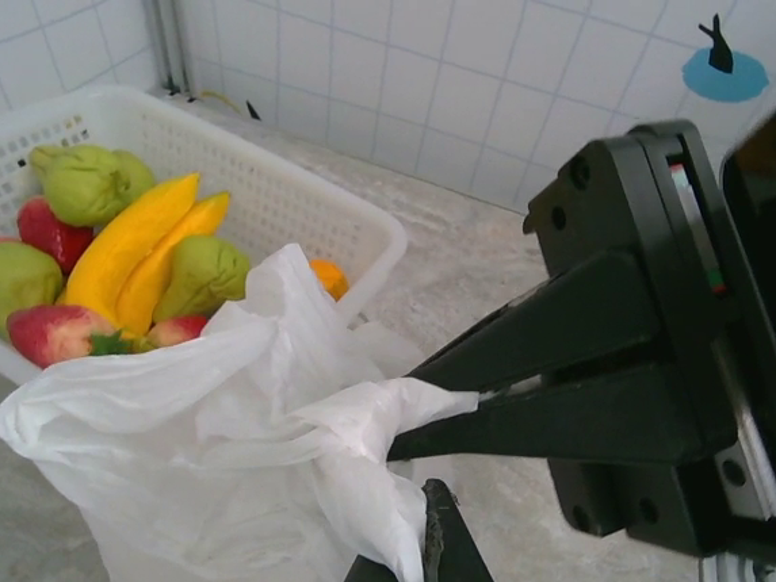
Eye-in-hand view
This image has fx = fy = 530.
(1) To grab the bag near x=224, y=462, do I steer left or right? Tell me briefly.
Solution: Left, no doubt.
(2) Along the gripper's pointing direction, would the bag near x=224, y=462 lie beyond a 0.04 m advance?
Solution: nope
